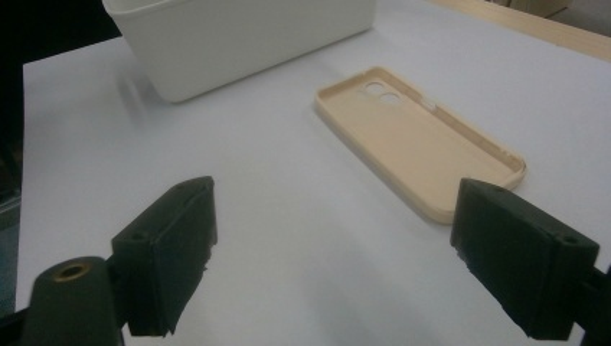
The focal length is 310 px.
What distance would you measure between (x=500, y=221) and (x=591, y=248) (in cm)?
1.8

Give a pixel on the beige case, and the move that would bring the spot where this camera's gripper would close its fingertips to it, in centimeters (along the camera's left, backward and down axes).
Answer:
[414, 137], offset (-7.9, -13.9, -3.5)

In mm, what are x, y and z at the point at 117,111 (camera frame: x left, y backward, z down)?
(193, -320, -63)

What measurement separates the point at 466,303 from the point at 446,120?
0.489 feet

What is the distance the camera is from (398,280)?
0.178 metres

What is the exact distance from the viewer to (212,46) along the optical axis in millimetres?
292

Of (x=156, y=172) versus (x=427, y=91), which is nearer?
(x=156, y=172)

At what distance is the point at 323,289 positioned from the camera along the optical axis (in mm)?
179

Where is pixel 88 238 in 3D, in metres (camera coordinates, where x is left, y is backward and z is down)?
(0.152, -0.219, 0.046)

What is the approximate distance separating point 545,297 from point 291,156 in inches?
7.83

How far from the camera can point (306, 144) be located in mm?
259

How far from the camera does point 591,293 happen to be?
6.4 cm

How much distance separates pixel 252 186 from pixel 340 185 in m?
0.065

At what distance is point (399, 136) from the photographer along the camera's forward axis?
0.253 metres

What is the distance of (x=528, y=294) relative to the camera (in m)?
0.071

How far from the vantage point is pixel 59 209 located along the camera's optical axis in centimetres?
24.0

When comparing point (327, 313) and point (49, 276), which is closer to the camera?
point (49, 276)

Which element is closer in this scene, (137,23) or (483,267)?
(483,267)

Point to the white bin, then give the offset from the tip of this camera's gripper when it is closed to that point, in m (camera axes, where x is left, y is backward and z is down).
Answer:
(238, 35), offset (0.072, -0.186, -0.138)
